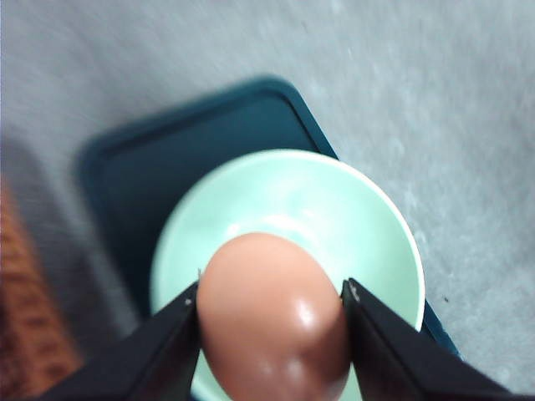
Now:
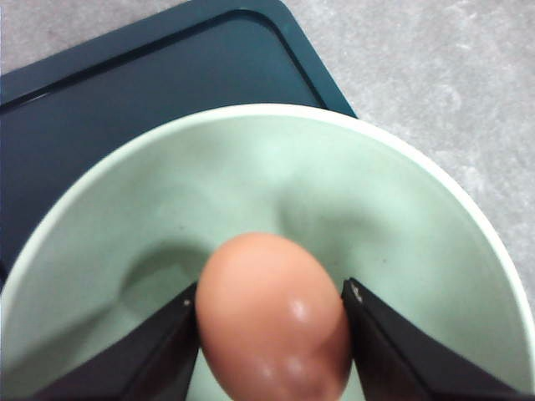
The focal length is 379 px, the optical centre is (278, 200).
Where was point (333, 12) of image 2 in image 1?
[324, 91]
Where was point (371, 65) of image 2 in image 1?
[348, 125]
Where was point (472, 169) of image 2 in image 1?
[409, 192]
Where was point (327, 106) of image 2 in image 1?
[319, 150]
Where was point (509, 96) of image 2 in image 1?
[435, 147]
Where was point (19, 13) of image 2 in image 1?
[129, 85]
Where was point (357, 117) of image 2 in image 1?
[338, 158]
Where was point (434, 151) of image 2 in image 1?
[386, 181]
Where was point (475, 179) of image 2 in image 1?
[411, 199]
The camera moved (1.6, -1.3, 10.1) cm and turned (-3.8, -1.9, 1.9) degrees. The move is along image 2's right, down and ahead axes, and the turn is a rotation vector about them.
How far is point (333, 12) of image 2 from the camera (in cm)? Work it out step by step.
In image 1: (324, 91)
Lens distortion: small
Without the rotation = (324, 91) rotated by (3.8, 1.9, -1.9) degrees = (334, 61)
Shift in y = 61 - 12 = 49 px
Pixels from centre = 61 - 200 = -139 px
Depth = (focal length · move down - pixels from centre · move ahead) / shift = (379 · (-1.3) - (-139) · 10.1) / 49 = (-492.7 - (-1403.9)) / 49 = 911.2 / 49 = 18.6 cm
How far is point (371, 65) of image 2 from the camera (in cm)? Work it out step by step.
In image 1: (348, 125)
Lens distortion: small
Without the rotation = (348, 125) rotated by (3.8, 1.9, -1.9) degrees = (359, 95)
Shift in y = 95 - 65 = 30 px
Pixels from centre = 95 - 200 = -105 px
Depth = (focal length · move down - pixels from centre · move ahead) / shift = (379 · (-1.3) - (-105) · 10.1) / 30 = (-492.7 - (-1060.5)) / 30 = 567.8 / 30 = 18.9 cm
